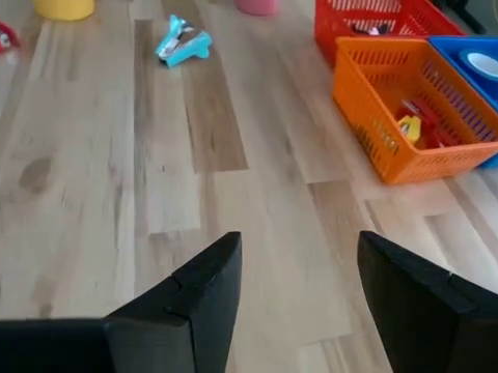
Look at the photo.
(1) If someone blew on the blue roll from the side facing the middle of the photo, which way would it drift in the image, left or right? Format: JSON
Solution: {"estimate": "right"}
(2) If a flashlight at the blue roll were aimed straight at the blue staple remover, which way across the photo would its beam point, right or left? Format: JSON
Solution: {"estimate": "left"}
